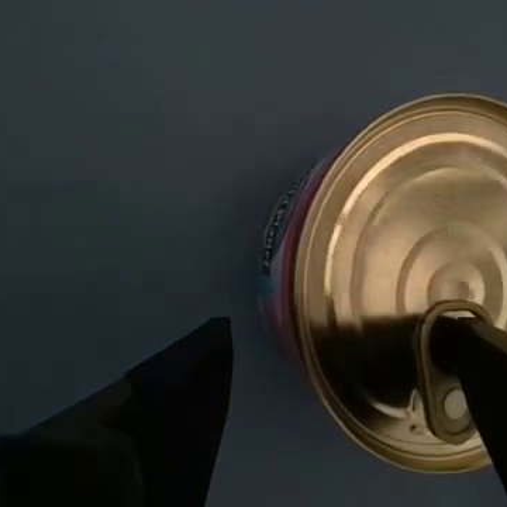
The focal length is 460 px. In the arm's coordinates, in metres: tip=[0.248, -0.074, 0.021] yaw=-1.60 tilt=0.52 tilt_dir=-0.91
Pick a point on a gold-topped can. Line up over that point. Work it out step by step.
Gold-topped can: at (448, 275)
Spot straight below the gripper: (345, 337)
Error right in the image ≈ 0.020 m
Error up in the image ≈ 0.015 m
Image right, in the arm's axes = (cos(yaw), sin(yaw)) = (cos(-1.60), sin(-1.60)) = (-0.029, -1.000)
Image up, in the arm's axes = (-sin(yaw), cos(yaw)) = (1.000, -0.029)
Move = error right × image right + error up × image up = 0.020 × (-0.029, -1.000) + 0.015 × (1.000, -0.029) = (0.014, -0.020) m
New position = tip + move = (0.248, -0.074) + (0.014, -0.020) = (0.262, -0.094) m
Distance to move = √(0.014² + (-0.020)²) = 0.024 m
Lined up to begin with (within 0.02 m)? 0.024 ≥ 0.02, so no
